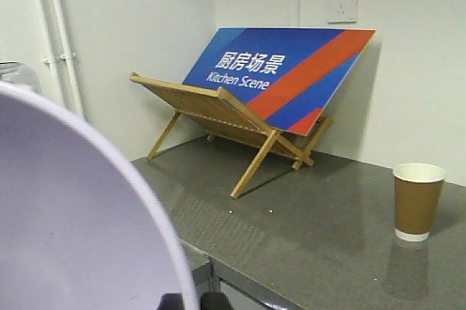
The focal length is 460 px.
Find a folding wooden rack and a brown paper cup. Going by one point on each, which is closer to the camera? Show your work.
Folding wooden rack: pixel (224, 116), depth ≈ 117.8 cm
Brown paper cup: pixel (418, 180), depth ≈ 81.9 cm
Comparison: 81.9 < 117.8
Closer: brown paper cup
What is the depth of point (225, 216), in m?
1.059
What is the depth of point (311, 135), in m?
1.279
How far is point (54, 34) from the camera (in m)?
1.208
